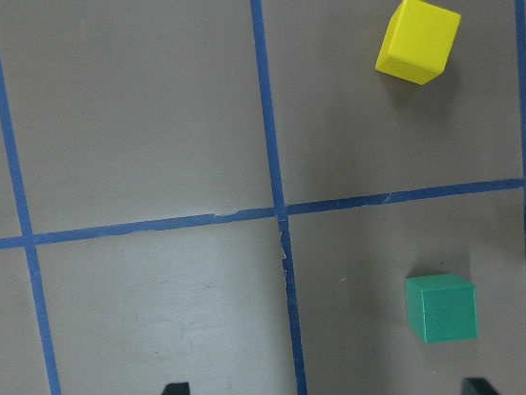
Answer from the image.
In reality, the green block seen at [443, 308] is 6.4 centimetres wide.
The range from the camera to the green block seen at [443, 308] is 39.4 centimetres.
